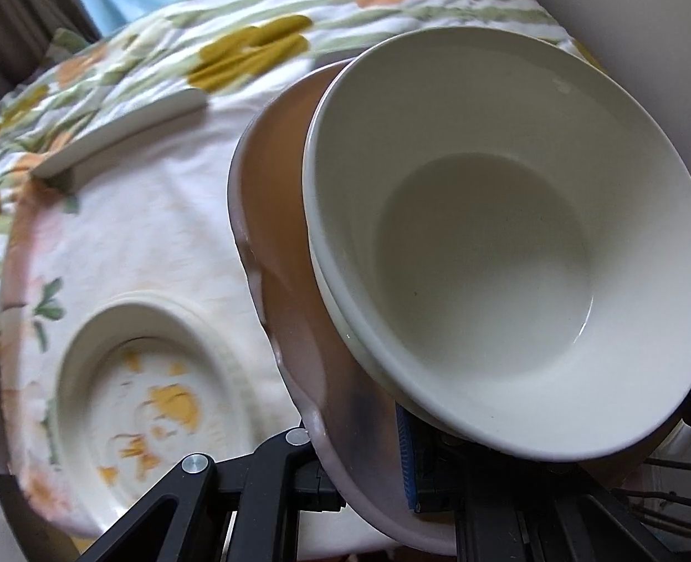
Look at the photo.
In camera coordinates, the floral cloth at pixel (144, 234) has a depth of 11 inches.
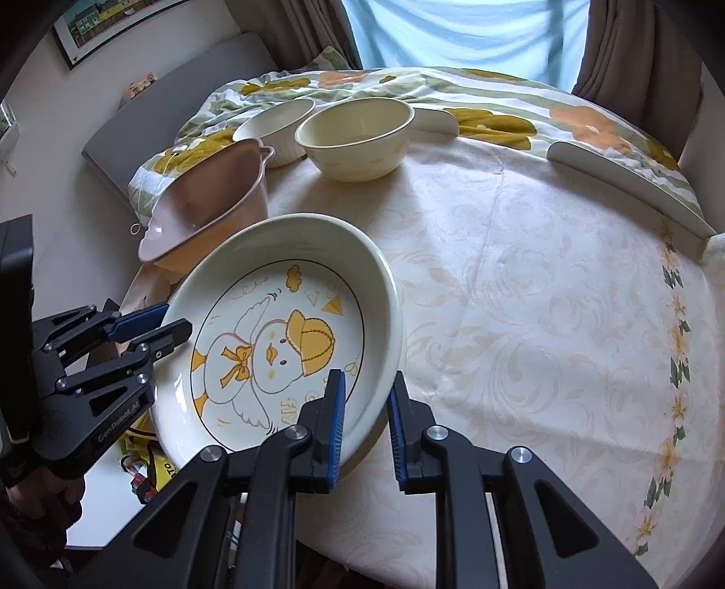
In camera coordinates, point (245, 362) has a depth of 7 inches.
